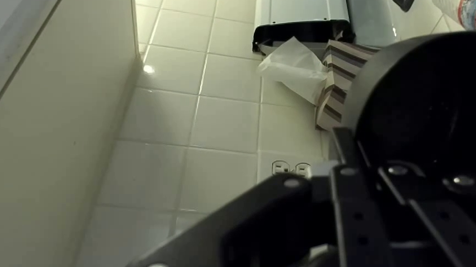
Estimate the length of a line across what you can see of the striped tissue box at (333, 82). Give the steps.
Real span ≈ 13.9 cm
Endpoints: (316, 117), (354, 44)
Apparent span = √((354 - 316)² + (117 - 44)²) = 82 px
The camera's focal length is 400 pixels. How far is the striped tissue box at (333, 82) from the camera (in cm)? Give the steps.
Depth = focal length × real span / apparent span = 400 × 13.9 / 82 = 67.8 cm
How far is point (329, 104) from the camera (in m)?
0.642
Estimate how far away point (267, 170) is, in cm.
63.6
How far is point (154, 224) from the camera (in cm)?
55.6
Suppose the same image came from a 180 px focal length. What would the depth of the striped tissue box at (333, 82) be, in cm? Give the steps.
Depth = focal length × real span / apparent span = 180 × 13.9 / 82 = 30.5 cm
